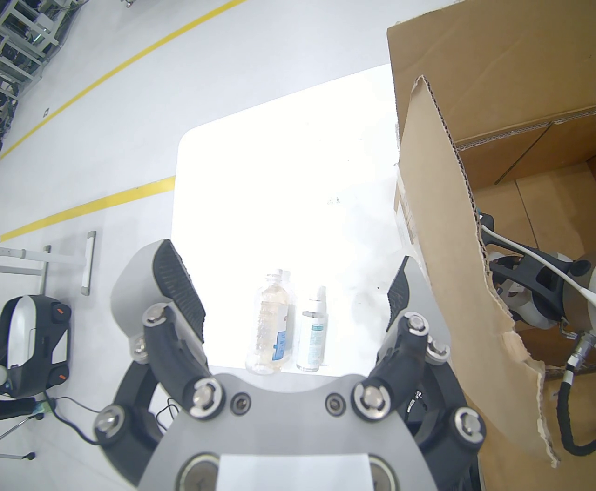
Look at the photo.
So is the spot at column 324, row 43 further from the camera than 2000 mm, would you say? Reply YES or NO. NO
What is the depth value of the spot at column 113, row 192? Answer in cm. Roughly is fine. 159 cm, roughly.
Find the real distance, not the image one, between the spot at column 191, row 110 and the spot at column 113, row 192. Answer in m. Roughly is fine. Approximately 0.84 m.
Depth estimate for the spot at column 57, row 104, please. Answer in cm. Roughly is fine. 215 cm or so.
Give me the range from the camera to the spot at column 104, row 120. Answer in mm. About 1756 mm from the camera.
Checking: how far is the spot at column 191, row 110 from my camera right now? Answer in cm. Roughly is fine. It's about 141 cm away.
